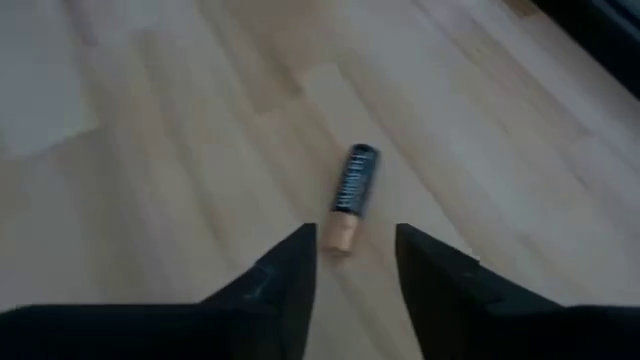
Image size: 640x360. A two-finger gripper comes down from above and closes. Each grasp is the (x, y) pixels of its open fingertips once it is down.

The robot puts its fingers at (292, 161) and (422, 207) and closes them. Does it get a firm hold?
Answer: Yes

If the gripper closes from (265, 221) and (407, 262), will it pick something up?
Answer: No

